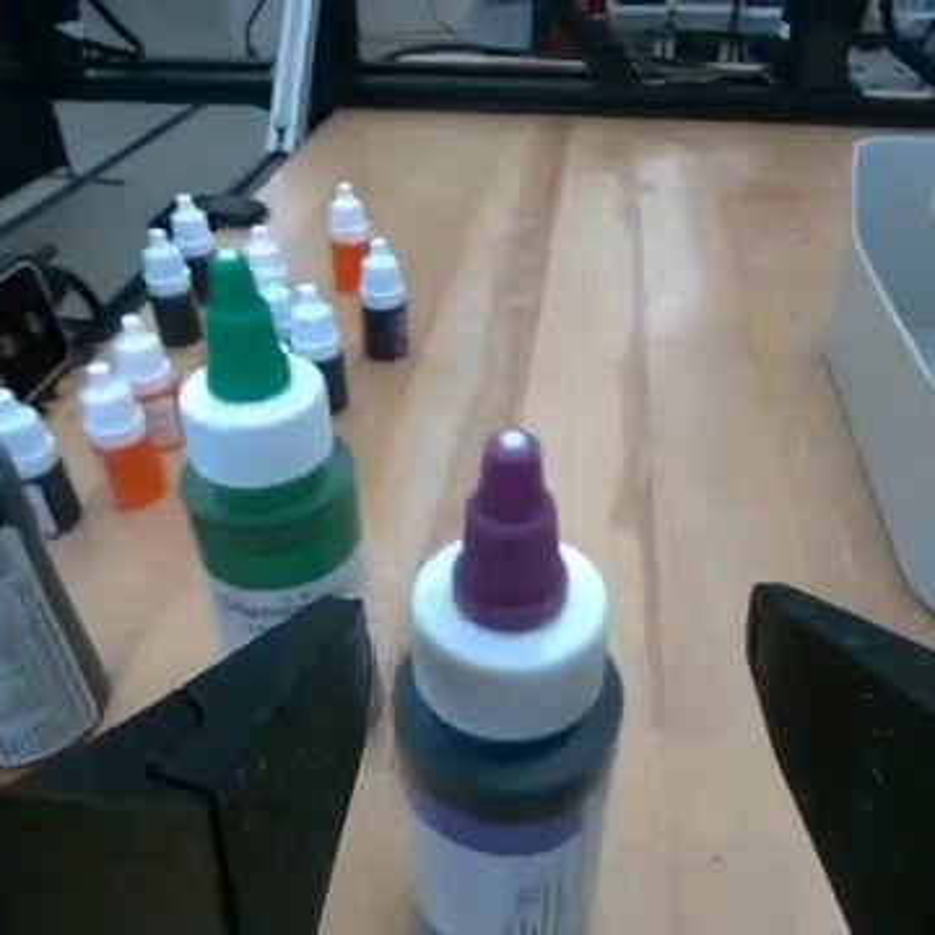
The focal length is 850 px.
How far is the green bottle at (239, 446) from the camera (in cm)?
15.4
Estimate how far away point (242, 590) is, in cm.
16.7
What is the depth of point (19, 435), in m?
0.244
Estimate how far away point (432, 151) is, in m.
0.566
